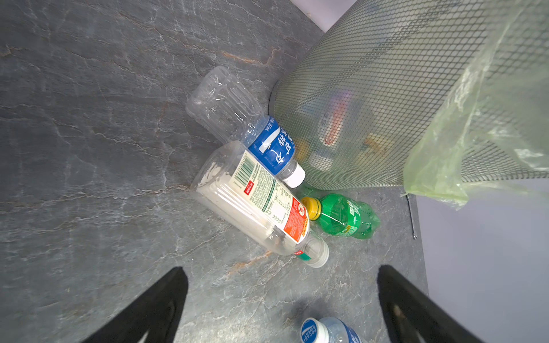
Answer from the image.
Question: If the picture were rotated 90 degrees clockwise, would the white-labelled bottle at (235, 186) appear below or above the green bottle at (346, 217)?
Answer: Above.

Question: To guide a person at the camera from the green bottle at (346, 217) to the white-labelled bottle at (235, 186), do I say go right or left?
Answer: Left.

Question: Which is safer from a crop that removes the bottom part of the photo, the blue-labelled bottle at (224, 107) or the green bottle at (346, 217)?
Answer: The blue-labelled bottle.

